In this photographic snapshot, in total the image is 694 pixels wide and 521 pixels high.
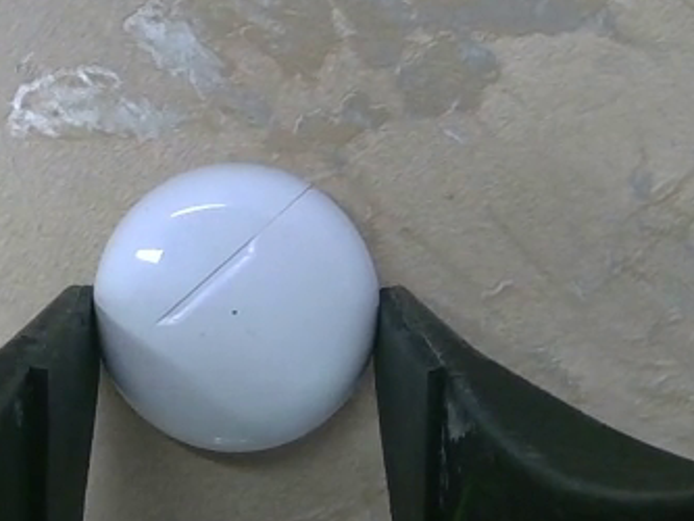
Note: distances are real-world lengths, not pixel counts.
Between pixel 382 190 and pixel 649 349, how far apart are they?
0.195 feet

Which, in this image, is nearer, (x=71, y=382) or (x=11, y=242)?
(x=71, y=382)

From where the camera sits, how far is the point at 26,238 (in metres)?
0.149

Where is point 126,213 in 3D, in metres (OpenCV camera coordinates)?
(-0.042, -0.009, 0.151)

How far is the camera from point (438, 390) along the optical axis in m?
0.098

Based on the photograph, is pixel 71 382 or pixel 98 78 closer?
pixel 71 382

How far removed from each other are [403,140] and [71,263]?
0.220 ft

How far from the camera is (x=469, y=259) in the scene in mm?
160

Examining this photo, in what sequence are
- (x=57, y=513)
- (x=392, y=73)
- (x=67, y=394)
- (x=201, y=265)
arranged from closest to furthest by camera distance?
1. (x=57, y=513)
2. (x=67, y=394)
3. (x=201, y=265)
4. (x=392, y=73)

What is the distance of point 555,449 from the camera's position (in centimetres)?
8.2

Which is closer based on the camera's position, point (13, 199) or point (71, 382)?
point (71, 382)

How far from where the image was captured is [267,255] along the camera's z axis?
0.434 ft

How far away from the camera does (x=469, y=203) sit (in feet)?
0.524

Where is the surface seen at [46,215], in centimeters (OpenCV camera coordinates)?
(-5.7, -0.8, 14.9)

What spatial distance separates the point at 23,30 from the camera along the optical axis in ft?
0.484

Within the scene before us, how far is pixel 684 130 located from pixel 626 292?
0.110 ft

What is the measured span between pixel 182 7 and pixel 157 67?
0.013m

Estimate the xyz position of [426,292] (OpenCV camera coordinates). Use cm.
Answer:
(1.5, 0.6, 15.9)

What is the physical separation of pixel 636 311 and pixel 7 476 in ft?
0.427

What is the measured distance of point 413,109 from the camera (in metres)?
0.158

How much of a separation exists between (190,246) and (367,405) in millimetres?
51

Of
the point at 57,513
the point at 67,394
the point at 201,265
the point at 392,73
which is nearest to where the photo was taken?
the point at 57,513

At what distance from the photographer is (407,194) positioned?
158mm
